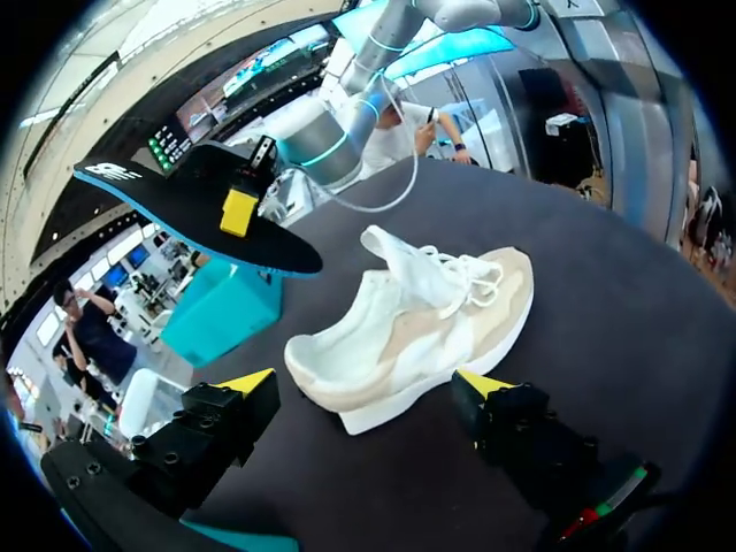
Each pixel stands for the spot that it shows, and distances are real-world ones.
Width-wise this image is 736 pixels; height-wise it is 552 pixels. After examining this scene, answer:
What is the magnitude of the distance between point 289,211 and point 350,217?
221.1 centimetres

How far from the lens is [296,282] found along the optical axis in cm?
57.4

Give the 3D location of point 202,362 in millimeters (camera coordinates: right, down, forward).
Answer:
(-408, 204, 487)

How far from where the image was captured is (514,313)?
203mm

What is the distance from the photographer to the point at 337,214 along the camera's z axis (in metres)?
0.805

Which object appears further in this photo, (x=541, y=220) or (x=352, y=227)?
(x=352, y=227)

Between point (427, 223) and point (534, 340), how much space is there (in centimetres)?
33.9

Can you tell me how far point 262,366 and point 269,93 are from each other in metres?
6.770

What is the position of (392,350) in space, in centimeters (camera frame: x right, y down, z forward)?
(2.1, 5.5, 18.8)

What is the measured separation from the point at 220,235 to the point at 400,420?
9.48 inches

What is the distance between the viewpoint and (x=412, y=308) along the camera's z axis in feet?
0.601

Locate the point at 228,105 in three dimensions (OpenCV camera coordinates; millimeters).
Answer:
(-3461, -4444, 4181)

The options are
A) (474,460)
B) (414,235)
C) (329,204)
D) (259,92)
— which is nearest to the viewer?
(474,460)

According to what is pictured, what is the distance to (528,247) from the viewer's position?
0.308 meters

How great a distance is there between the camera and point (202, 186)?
210 millimetres

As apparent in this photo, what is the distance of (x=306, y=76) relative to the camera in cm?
450.2

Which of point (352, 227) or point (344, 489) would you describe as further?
point (352, 227)

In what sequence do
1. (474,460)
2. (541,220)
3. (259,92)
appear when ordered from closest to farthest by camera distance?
(474,460) < (541,220) < (259,92)

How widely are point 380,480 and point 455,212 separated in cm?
48.0

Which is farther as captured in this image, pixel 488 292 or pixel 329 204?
pixel 329 204

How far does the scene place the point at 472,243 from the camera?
0.380 metres

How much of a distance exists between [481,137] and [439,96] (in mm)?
1988

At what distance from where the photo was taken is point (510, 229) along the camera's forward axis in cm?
35.5
